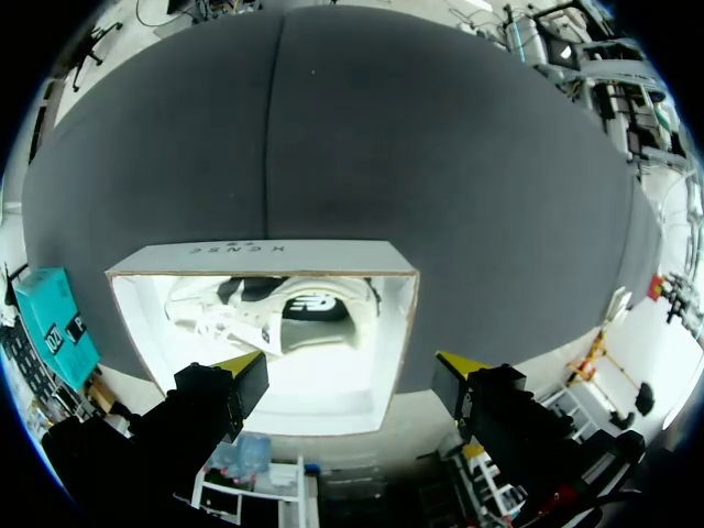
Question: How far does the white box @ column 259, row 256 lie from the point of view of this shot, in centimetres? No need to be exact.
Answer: Depth: 23 centimetres.

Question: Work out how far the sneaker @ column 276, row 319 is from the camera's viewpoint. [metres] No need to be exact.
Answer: I'd estimate 0.21 metres.

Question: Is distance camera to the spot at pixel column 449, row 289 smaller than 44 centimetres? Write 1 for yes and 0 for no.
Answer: 1

